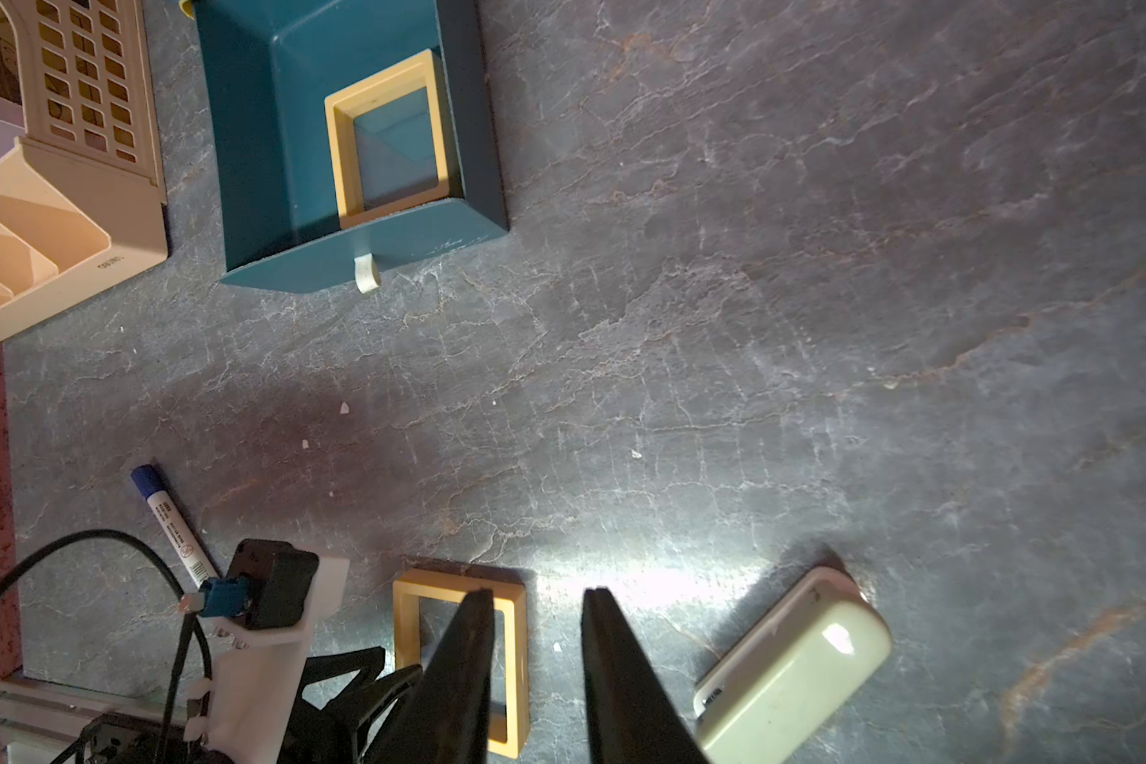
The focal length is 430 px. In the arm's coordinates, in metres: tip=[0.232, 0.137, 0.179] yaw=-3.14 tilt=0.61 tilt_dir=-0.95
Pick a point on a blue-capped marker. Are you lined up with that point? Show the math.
Blue-capped marker: at (166, 520)
Spot straight below the gripper: (640, 468)
Offset right in the picture ≈ -0.409 m
Offset up in the picture ≈ -0.073 m
Picture right, in the arm's axes = (cos(yaw), sin(yaw)) = (cos(-3.14), sin(-3.14)) = (-1.000, -0.002)
Picture up, in the arm's axes = (-sin(yaw), cos(yaw)) = (0.002, -1.000)
Move = offset right · picture right + offset up · picture up = -0.409 · (-1.000, -0.002) + (-0.073) · (0.002, -1.000) = (0.409, 0.074) m
New position = tip + move = (0.232, 0.137) + (0.409, 0.074) = (0.641, 0.211) m
Length of the move = √(0.409² + 0.074²) = 0.416 m
Lined up (within 0.02 m)? 0.416 ≥ 0.02, so no
